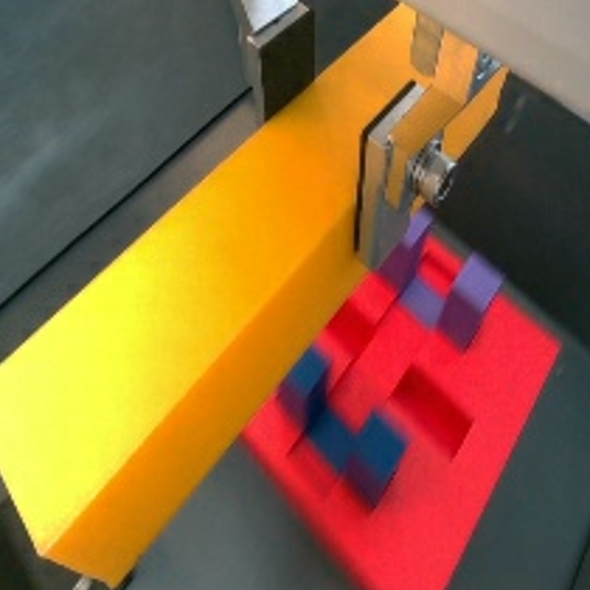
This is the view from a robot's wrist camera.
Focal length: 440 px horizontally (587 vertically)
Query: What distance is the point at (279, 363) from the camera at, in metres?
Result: Around 0.141 m.
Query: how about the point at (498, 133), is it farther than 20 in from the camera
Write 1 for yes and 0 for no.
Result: 0
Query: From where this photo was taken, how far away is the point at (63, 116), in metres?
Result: The depth is 0.494 m.
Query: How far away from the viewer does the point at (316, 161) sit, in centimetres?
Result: The depth is 13.9 cm.
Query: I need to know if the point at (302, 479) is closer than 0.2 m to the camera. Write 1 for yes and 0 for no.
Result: 0
